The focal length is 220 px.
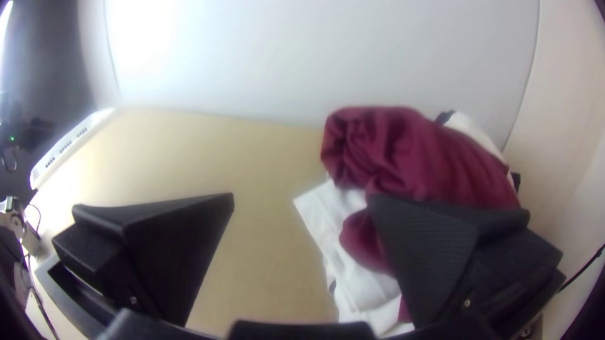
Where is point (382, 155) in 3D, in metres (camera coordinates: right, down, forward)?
(0.065, 0.009, 0.169)

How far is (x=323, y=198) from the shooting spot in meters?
0.216

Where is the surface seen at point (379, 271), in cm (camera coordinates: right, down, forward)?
(6.0, 10.1, 14.2)

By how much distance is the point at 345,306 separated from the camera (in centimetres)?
14.0

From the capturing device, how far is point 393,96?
1.850 feet

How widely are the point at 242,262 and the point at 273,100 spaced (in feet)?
1.677

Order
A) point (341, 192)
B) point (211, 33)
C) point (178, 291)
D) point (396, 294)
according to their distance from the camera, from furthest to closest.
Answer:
point (211, 33), point (341, 192), point (396, 294), point (178, 291)

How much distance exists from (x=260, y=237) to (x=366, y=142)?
221 mm

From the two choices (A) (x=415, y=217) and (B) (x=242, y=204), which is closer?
(A) (x=415, y=217)

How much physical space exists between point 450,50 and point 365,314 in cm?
60.7

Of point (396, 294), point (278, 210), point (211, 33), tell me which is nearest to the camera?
point (396, 294)

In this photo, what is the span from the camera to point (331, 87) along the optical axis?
60.1cm

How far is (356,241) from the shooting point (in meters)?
0.152

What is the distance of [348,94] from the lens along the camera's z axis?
598 mm

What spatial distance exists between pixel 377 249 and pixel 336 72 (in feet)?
1.682

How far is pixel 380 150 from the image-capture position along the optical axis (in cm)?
17.1

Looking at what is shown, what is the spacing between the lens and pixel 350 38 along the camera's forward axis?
0.508m

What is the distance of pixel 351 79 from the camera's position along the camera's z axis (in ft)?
1.877

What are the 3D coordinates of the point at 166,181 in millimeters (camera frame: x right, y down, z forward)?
(-293, 78, 393)

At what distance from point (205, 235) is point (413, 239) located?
0.080 m

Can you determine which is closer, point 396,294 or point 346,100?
point 396,294

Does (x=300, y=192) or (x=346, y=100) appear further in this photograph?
(x=346, y=100)

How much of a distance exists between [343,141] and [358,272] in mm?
130
